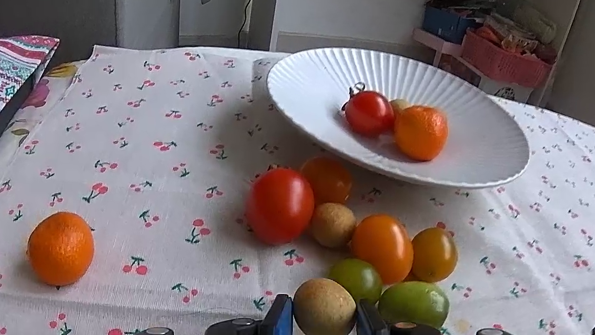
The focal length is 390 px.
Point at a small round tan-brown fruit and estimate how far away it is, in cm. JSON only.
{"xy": [325, 310], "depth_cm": 14.0}
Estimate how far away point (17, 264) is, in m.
0.169
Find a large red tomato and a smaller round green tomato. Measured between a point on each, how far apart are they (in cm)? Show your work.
Large red tomato: at (280, 205), depth ≈ 20.3 cm
Smaller round green tomato: at (355, 278), depth ≈ 18.6 cm
Offset in the image plane ≈ 5.2 cm
Depth offset = 20.3 - 18.6 = 1.7 cm
Straight-line distance = √(offset in the image plane² + depth offset²) = √(5.2² + 1.7²) = 5.5 cm
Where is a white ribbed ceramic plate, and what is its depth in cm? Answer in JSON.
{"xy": [482, 167], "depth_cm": 26.8}
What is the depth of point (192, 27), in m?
1.113
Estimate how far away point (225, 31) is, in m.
1.155
